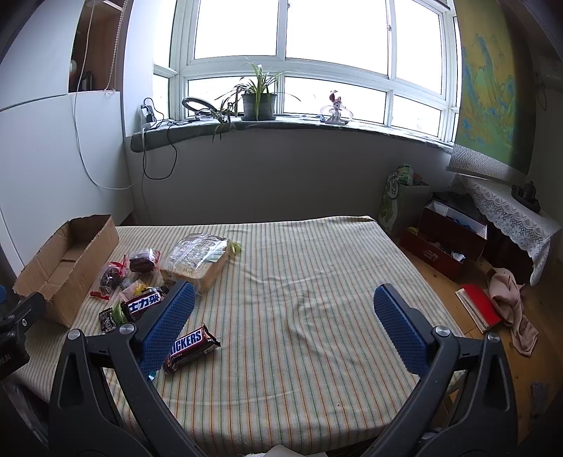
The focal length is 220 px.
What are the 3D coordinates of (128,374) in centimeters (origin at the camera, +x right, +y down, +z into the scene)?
(-4.5, 4.5, 3.9)

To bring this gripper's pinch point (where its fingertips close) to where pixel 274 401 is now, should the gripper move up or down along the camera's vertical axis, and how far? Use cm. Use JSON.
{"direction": "down", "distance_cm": 14.3}

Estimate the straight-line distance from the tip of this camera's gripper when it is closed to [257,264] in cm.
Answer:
23.2

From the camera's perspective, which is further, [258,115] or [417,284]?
[258,115]

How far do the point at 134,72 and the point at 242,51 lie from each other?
32.56 inches

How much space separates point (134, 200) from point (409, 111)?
2020mm

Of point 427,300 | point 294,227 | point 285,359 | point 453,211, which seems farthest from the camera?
point 453,211

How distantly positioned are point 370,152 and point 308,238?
58.2 cm

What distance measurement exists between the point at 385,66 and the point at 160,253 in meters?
1.89

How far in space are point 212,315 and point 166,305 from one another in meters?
0.20

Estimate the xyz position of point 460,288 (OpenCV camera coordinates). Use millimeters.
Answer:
(662, 245, 576)

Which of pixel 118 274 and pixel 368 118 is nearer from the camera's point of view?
pixel 118 274

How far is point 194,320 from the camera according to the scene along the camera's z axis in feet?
0.81

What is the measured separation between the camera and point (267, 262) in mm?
360

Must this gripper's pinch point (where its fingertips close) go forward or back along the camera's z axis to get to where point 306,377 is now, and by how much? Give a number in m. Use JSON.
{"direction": "forward", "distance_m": 0.059}

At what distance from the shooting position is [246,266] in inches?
13.72

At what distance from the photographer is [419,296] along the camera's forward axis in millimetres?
277

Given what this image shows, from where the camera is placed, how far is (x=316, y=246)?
0.40 metres

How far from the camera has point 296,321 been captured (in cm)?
25.5

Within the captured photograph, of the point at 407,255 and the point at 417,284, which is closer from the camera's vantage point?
the point at 417,284

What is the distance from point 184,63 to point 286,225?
1.43m

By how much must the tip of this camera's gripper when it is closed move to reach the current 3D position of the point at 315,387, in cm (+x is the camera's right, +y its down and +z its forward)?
(3.3, 13.6, 4.8)

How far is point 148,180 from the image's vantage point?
0.74 m

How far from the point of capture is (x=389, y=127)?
1464 mm

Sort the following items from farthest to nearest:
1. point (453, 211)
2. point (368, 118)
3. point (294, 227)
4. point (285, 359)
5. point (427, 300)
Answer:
point (368, 118) → point (453, 211) → point (294, 227) → point (427, 300) → point (285, 359)

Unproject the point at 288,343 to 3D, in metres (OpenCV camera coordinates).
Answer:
(0.006, 0.143, 0.227)

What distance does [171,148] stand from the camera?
27.80 inches
